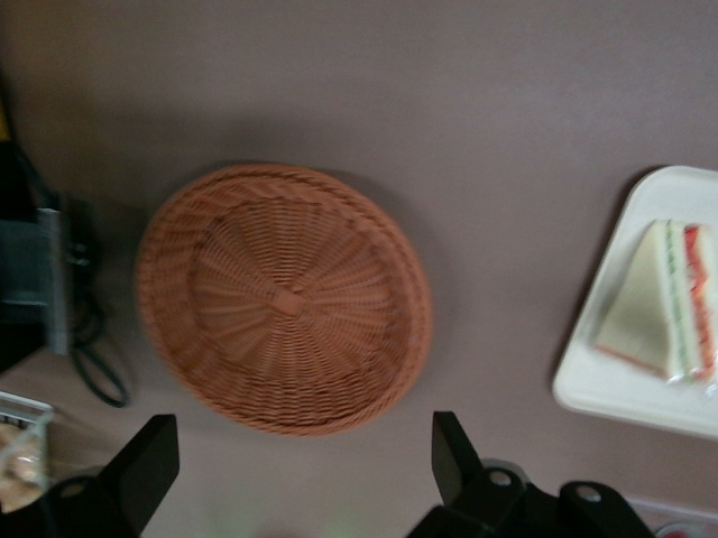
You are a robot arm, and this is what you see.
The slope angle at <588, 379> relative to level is 1°.
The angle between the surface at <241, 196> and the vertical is 39°.
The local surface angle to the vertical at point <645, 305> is 16°.
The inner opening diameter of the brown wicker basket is 27.3 cm.
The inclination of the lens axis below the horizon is 67°.
